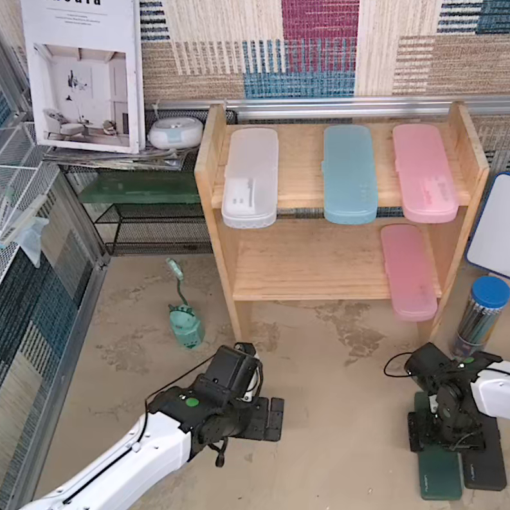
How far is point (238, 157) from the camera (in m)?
0.735
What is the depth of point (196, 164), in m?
0.669
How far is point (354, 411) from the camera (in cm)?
95.2
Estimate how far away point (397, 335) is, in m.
1.071
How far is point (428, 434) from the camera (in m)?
0.805
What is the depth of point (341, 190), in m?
0.679
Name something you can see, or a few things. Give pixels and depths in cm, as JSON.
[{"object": "white translucent pencil case", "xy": [251, 177], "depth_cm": 70.2}, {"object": "wooden two-tier shelf", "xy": [323, 213], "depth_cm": 66.5}]
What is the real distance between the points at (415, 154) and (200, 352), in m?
0.601
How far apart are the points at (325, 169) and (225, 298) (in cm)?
29.6
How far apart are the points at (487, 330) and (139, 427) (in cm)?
65.8
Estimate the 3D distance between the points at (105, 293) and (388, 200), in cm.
76.8
